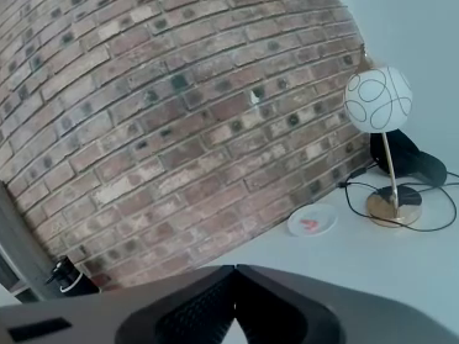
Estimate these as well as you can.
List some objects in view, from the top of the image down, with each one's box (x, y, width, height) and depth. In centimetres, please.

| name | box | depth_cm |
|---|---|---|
| white patterned table lamp | [344, 67, 78, 160] | 25.6 |
| white plate | [287, 203, 51, 34] | 53.7 |

